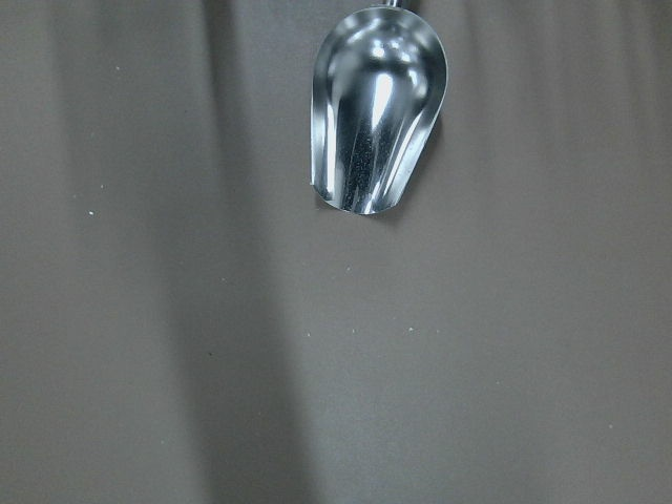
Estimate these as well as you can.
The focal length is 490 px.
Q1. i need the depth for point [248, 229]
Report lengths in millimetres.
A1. 388 millimetres, roughly.

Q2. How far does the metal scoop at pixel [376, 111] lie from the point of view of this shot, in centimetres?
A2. The camera is 36.3 centimetres from the metal scoop at pixel [376, 111].

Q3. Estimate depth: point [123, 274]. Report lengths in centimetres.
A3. The depth is 39.1 centimetres.

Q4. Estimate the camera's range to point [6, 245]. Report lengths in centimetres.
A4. It's 39.3 centimetres away.

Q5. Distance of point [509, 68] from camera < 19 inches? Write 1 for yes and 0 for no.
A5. 1

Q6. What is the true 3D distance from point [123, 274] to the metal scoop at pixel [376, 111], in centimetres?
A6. 23.8 centimetres or so.

